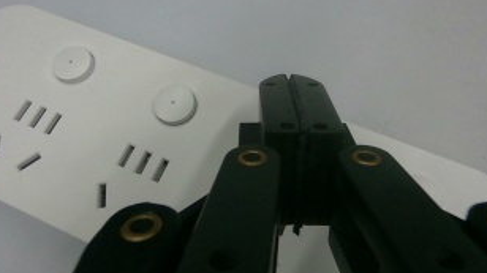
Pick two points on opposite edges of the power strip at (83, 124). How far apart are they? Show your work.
Real span ≈ 6.9 cm
Edge pixels: (48, 221), (116, 38)
Span in the image = √((116 - 48)² + (221 - 38)²) = 195 px
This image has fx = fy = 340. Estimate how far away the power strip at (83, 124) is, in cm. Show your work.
Distance = focal length × real span / span in the image = 340 × 6.9 / 195 = 12.0 cm
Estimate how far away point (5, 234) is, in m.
0.14
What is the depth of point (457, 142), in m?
0.15
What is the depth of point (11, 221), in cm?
13.6
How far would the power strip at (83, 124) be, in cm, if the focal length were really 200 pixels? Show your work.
Distance = focal length × real span / span in the image = 200 × 6.9 / 195 = 7.1 cm
